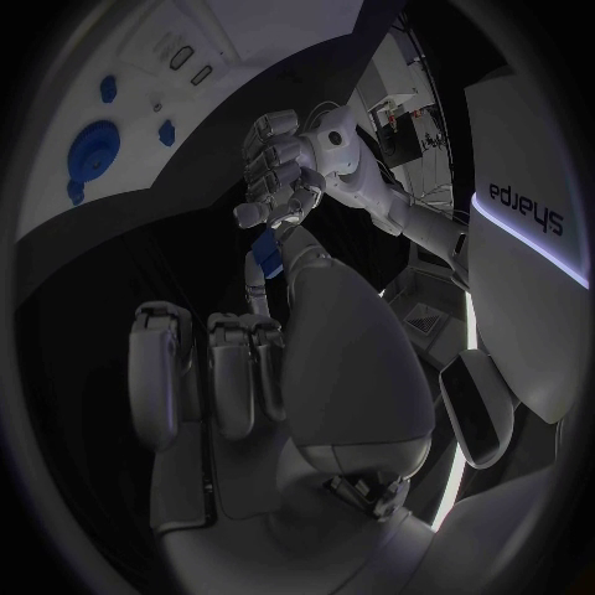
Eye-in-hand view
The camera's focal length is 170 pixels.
Need to know how much deeper pixel (425,322) is than pixel (336,238). 50.9 inches
What depth would a depth sensor at the camera report for pixel (171,196)? 12.3 inches
depth from camera for pixel (429,294) 109.1 inches
camera to pixel (320,232) distance pls 43.3 inches
What is the distance between the camera and pixel (322,236)? 43.7 inches
Please report the distance between the lens and pixel (414,169). 94.4 inches
